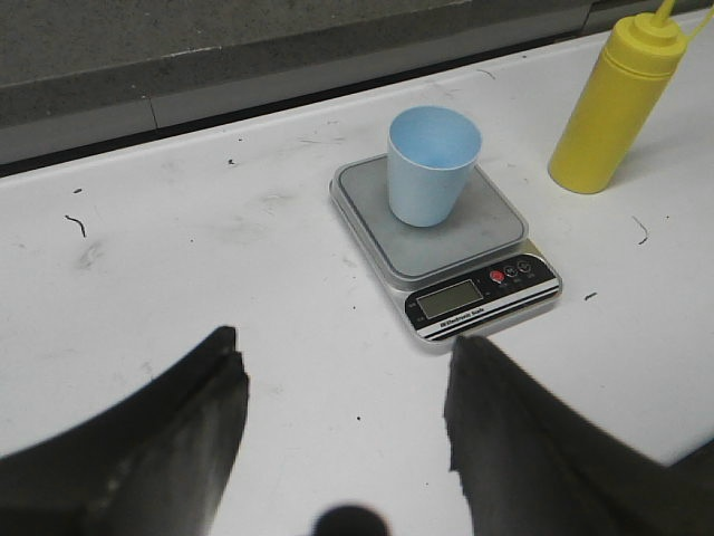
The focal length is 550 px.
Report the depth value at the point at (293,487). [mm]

Approximately 376 mm.

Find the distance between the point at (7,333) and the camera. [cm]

The camera is 43.3 cm from the point at (7,333).

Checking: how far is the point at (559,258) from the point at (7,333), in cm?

That's roughly 47.7 cm.

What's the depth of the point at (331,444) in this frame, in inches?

It's roughly 15.6 in from the lens.

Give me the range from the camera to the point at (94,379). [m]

Depth: 0.414 m.

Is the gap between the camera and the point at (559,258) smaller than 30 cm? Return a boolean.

False

